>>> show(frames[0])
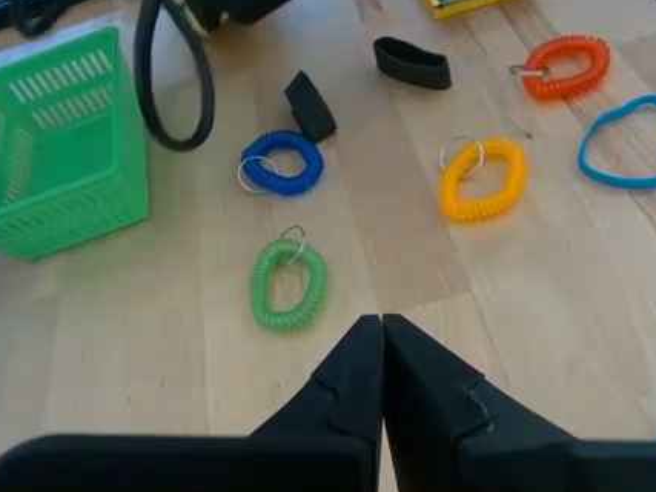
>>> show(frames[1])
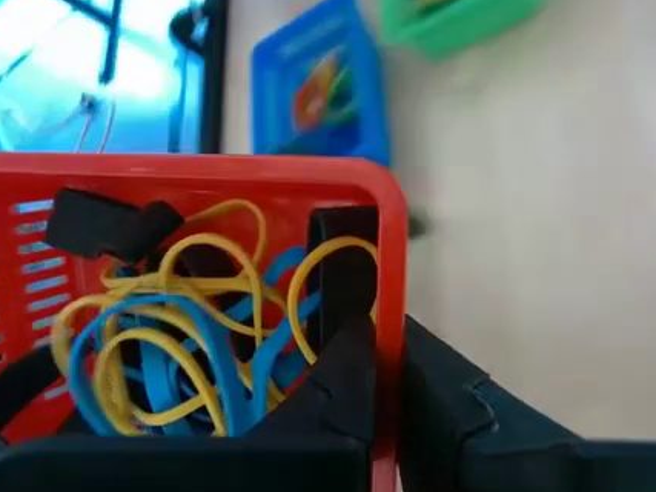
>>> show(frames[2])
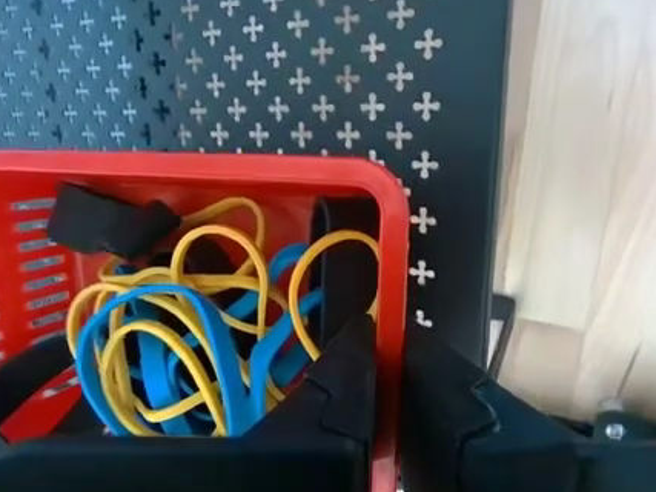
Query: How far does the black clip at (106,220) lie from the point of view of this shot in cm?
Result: 15.6 centimeters
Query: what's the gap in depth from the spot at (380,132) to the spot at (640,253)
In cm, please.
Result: 11.5 centimeters
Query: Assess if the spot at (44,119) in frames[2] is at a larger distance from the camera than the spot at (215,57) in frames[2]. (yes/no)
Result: Yes
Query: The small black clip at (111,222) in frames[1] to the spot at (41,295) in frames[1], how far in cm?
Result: 5.0 centimeters
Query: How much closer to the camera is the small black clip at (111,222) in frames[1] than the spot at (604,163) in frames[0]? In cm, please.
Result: 11.0 centimeters
